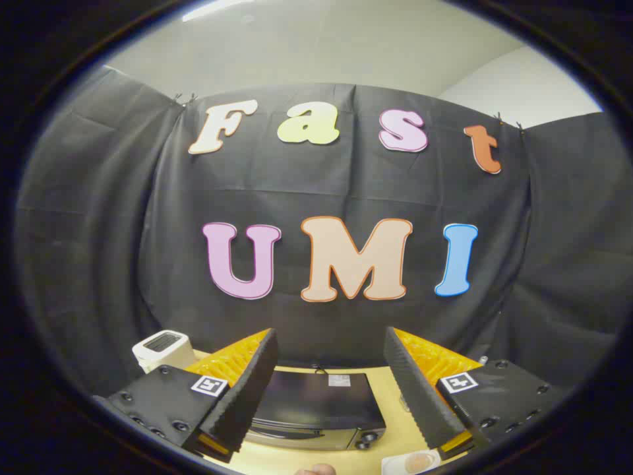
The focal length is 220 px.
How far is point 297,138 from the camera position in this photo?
2.421 feet

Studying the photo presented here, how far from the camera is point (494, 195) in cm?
65.7

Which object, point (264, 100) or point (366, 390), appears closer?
point (366, 390)

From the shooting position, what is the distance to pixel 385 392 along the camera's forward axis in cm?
50.9

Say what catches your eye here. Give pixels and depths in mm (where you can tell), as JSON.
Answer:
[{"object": "table", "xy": [396, 422]}, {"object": "white toaster", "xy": [162, 348]}, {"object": "small white plate", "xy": [399, 465]}, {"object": "toaster oven", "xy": [316, 408], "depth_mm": 294}]

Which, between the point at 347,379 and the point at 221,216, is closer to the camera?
the point at 347,379

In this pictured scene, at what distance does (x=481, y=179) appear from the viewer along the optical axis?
0.664 metres

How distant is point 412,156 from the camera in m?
0.690

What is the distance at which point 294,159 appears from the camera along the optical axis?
0.726 meters

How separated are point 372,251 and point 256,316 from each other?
1.588 feet

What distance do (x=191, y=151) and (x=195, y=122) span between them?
8.10 inches

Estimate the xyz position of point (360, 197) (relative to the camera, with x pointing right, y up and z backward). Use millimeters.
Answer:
(143, 153, -694)

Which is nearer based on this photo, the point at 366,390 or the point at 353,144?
the point at 366,390

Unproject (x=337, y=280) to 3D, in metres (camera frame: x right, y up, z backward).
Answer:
(0.069, -0.161, -0.689)

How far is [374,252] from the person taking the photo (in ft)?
2.227

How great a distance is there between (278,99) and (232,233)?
2.275 ft

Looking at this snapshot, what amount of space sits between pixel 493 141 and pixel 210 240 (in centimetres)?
133.2

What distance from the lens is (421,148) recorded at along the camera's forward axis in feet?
2.271
